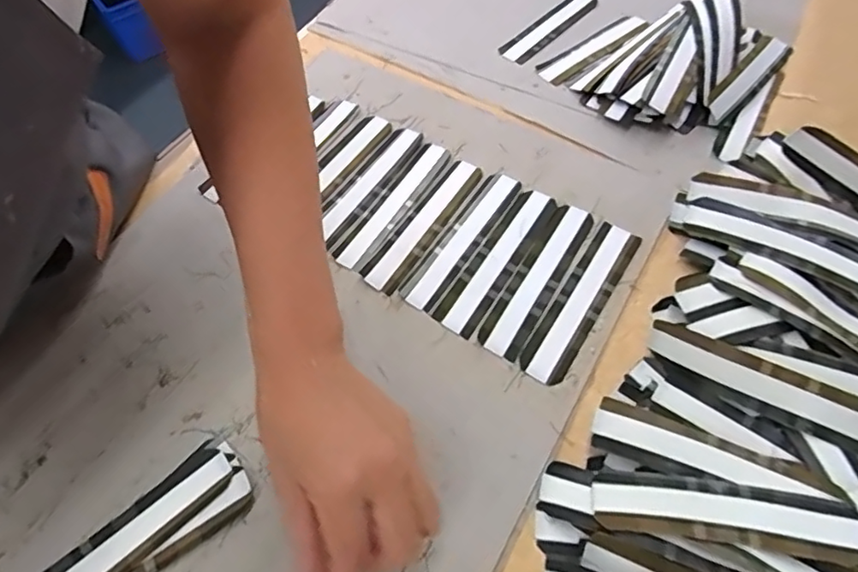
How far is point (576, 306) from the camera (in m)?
0.43
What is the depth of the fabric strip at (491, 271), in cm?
45.4
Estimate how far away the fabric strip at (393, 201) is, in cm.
49.3
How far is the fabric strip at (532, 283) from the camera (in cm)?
44.1
